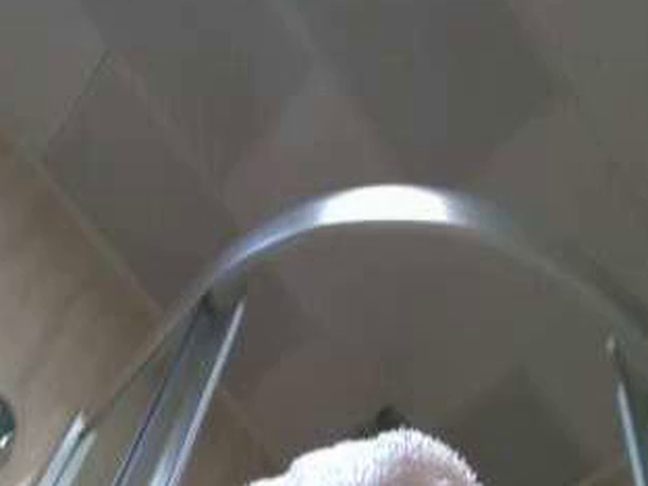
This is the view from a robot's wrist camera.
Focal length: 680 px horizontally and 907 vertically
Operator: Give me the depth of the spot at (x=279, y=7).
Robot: 4.0 feet
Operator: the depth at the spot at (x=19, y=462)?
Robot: 3.6 feet
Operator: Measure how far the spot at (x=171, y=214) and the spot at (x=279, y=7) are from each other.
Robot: 1.3 feet
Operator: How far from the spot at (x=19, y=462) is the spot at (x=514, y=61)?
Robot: 3.2 feet
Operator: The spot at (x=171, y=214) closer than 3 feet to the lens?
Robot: no
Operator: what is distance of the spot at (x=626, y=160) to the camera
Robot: 4.0 feet
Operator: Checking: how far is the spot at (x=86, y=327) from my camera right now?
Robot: 4.4 feet
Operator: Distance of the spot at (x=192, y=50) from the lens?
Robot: 4.2 feet
